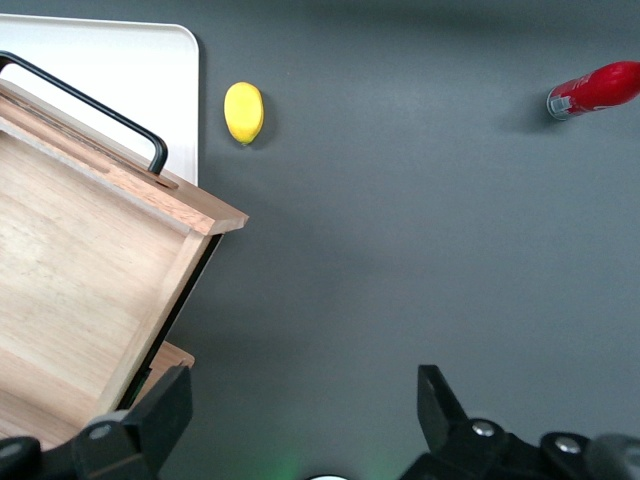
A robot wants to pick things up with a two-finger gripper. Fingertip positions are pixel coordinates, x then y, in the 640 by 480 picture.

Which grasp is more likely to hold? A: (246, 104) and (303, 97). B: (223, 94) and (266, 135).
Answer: B

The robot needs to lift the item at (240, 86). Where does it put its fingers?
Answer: [[222, 116], [271, 116]]

